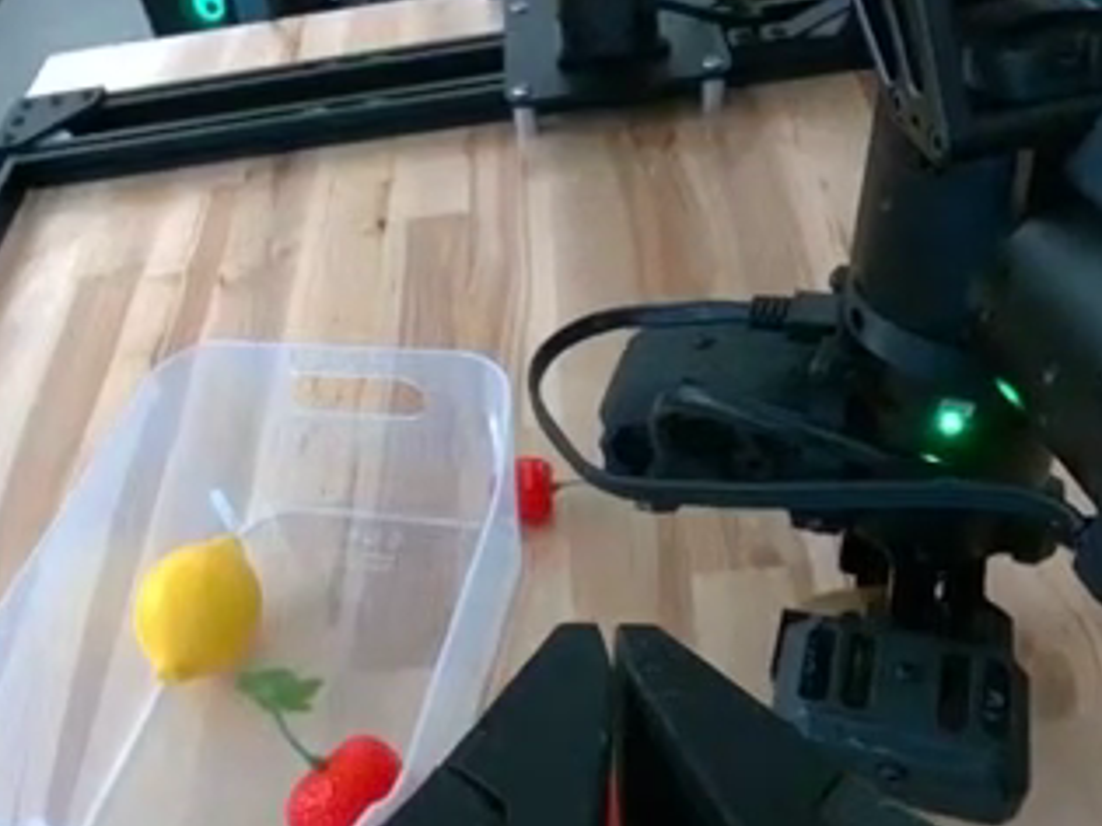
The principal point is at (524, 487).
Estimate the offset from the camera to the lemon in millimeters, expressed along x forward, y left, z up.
418, 119, -42

